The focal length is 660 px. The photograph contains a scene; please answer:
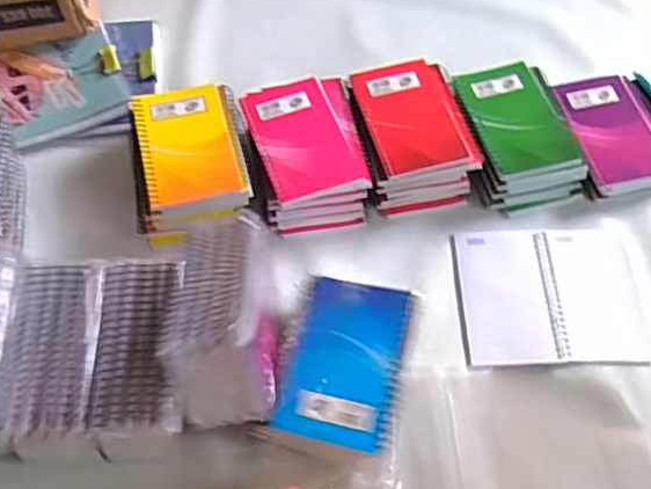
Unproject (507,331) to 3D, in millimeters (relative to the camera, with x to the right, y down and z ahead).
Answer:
(161, 77, 583)

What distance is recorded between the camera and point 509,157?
632 mm

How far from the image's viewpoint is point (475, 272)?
615 millimetres

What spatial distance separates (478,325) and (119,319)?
12.01 inches

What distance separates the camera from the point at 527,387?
22.21 inches

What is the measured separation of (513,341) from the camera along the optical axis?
1.897 ft

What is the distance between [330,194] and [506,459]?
0.880 ft

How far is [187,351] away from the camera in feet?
1.419

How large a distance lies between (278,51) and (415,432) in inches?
18.05

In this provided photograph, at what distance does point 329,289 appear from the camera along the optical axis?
54.4cm

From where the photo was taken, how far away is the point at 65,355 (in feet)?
1.537

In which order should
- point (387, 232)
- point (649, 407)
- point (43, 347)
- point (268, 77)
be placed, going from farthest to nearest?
point (268, 77)
point (387, 232)
point (649, 407)
point (43, 347)

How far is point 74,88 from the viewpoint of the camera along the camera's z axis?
698 millimetres

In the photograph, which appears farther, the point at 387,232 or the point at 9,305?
the point at 387,232

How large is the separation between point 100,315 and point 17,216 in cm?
20.8

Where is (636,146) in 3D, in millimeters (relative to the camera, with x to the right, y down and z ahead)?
(312, -98, 667)

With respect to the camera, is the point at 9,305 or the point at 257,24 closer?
the point at 9,305

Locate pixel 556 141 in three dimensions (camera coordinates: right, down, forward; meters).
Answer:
(0.222, -0.099, 0.640)

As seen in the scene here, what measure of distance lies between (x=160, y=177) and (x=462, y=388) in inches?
12.67

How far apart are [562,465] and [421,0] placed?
556 mm

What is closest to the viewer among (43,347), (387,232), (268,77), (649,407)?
(43,347)

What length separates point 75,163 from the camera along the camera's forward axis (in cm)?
67.0

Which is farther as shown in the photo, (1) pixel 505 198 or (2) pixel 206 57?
(2) pixel 206 57
